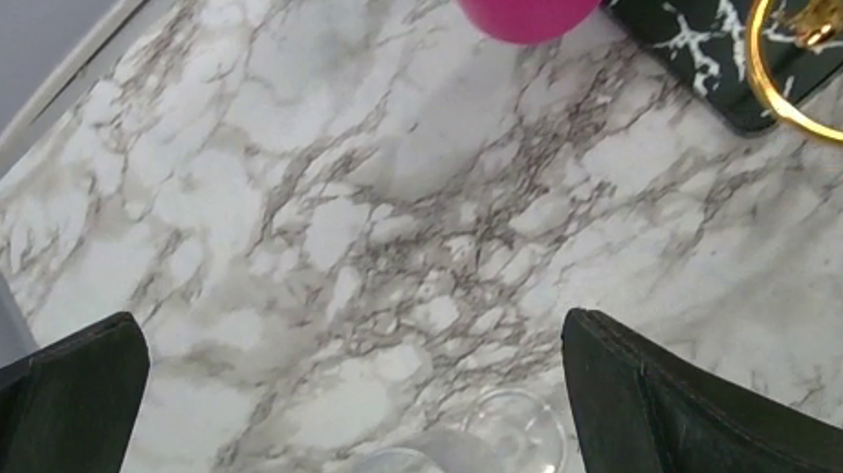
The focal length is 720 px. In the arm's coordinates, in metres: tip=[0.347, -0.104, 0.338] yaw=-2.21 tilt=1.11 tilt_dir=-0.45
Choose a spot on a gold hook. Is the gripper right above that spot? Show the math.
Gold hook: at (818, 21)
Where the gripper would land: (558, 360)
Offset right in the picture ≈ 0.158 m
Offset up in the picture ≈ 0.183 m
Picture right, in the arm's axes = (cos(yaw), sin(yaw)) = (cos(-2.21), sin(-2.21)) = (-0.597, -0.803)
Picture up, in the arm's axes = (-sin(yaw), cos(yaw)) = (0.803, -0.597)
Move = offset right × picture right + offset up × picture up = 0.158 × (-0.597, -0.803) + 0.183 × (0.803, -0.597) = (0.053, -0.236) m
New position = tip + move = (0.347, -0.104) + (0.053, -0.236) = (0.400, -0.340) m
Length of the move = √(0.053² + (-0.236)²) = 0.242 m
Lined up (within 0.02 m)? 0.242 ≥ 0.02, so no
